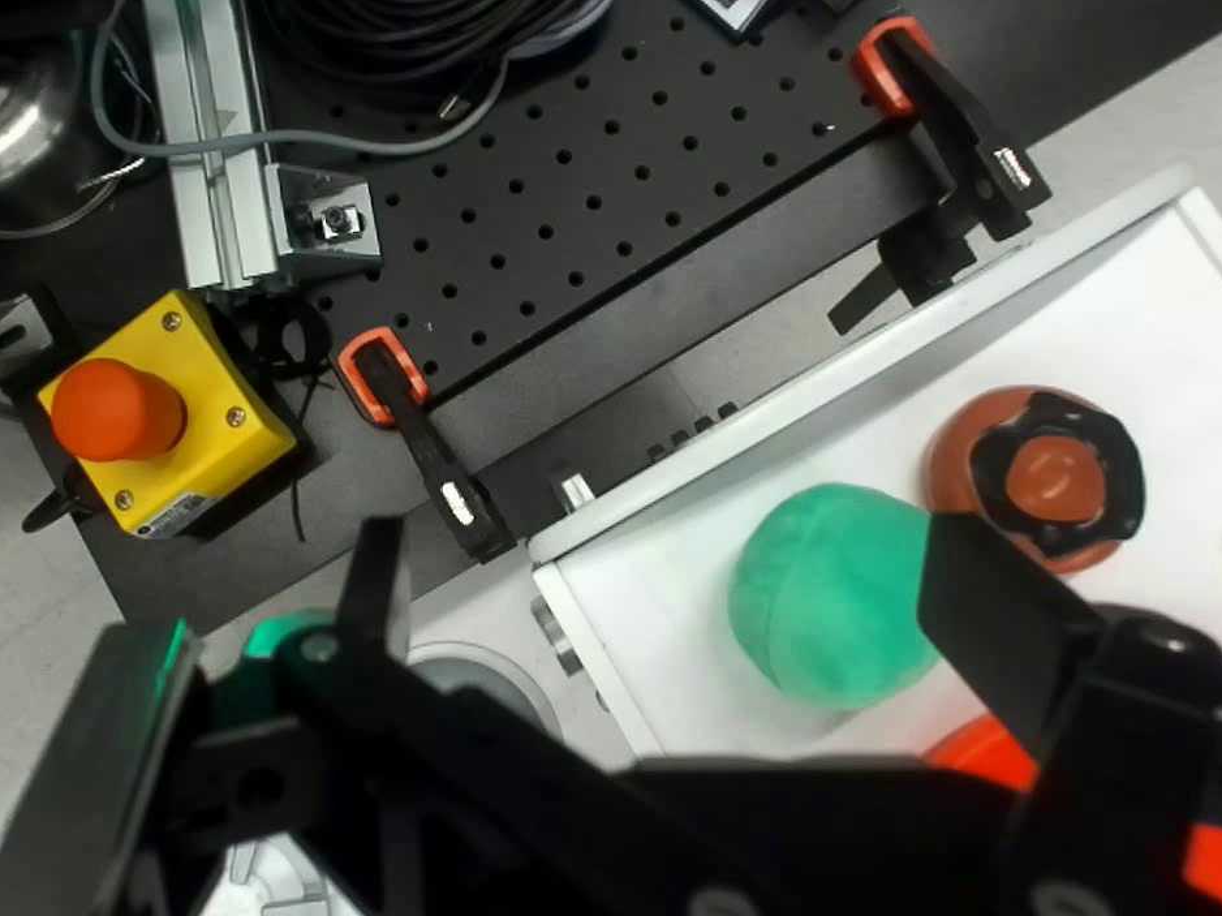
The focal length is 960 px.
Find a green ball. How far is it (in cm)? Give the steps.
Location: (824, 597)
Edges: (821, 485), (838, 710)
Size in the image = √((838 − 821)² + (710 − 485)²) = 226 px
True size ≈ 6.3 cm
Depth = focal length × true size / size in the image = 960 × 6.3 / 226 = 26.8 cm
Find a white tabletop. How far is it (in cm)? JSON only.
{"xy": [1191, 330], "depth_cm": 31.5}
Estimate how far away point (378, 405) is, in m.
0.416
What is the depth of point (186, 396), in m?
0.385
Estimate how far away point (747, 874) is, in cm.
7.4
